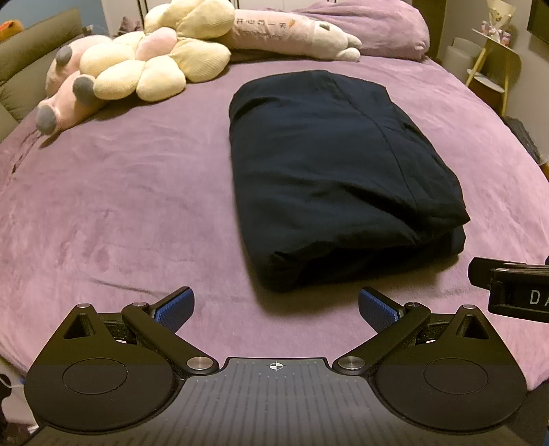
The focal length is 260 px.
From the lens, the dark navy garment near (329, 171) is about 9.4 inches away.
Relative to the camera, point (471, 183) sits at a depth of 13.5 inches.
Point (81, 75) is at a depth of 19.4 inches.
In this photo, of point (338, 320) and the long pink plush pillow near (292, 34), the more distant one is the long pink plush pillow near (292, 34).
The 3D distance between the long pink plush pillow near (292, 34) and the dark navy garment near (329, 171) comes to 26.3 inches.
